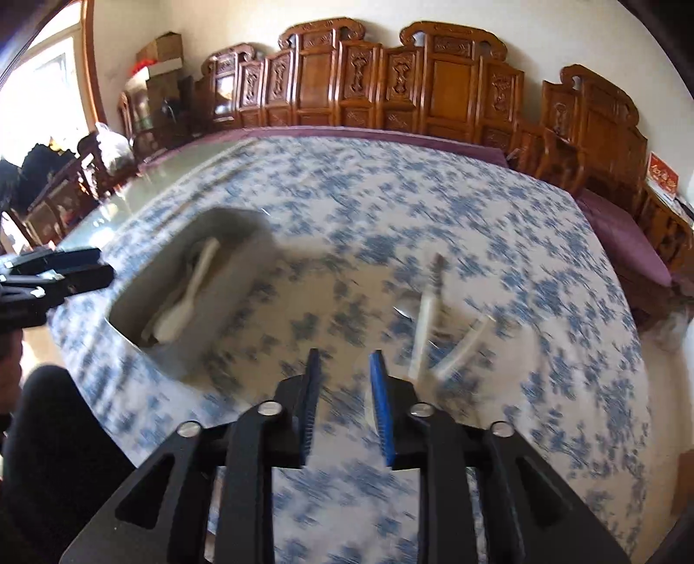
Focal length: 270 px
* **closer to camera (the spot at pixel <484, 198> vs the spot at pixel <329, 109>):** the spot at pixel <484, 198>
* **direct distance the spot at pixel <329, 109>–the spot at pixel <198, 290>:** 132.7 centimetres
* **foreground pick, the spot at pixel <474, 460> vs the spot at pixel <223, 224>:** the spot at pixel <474, 460>
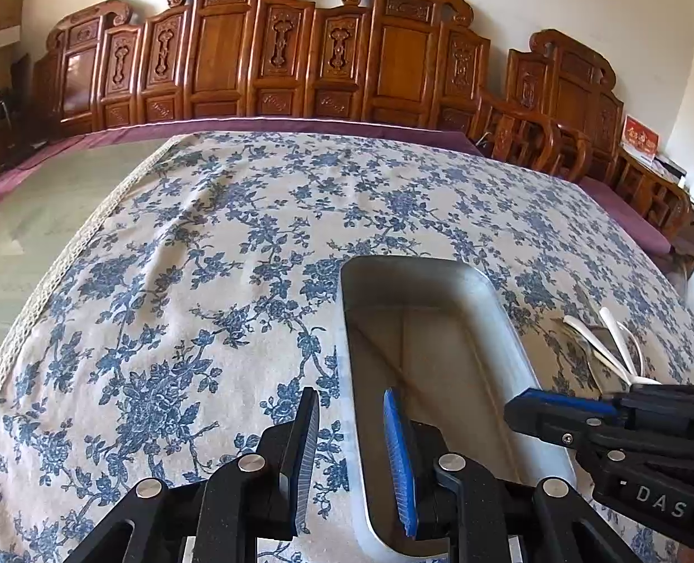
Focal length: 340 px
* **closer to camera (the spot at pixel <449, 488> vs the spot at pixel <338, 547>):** the spot at pixel <449, 488>
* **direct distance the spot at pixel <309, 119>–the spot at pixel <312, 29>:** 38.1 centimetres
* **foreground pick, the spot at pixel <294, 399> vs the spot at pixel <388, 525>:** the spot at pixel <388, 525>
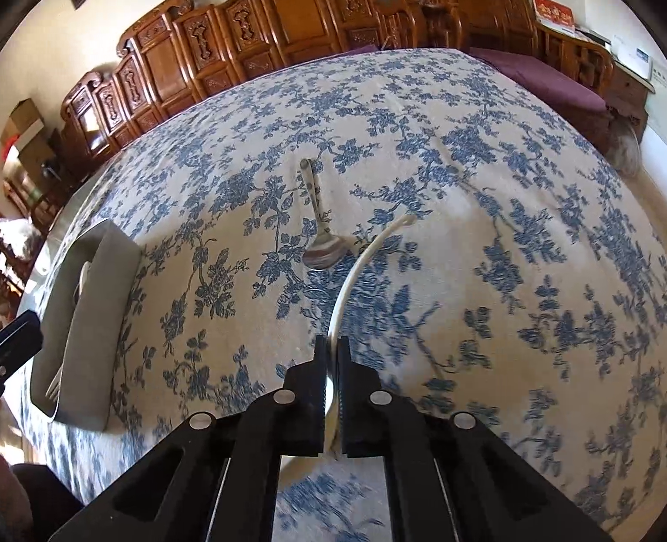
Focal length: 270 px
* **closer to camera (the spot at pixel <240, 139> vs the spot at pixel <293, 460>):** the spot at pixel <293, 460>
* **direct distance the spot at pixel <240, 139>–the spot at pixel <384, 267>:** 27.5 centimetres
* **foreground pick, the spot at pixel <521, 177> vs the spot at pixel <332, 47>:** the spot at pixel <521, 177>
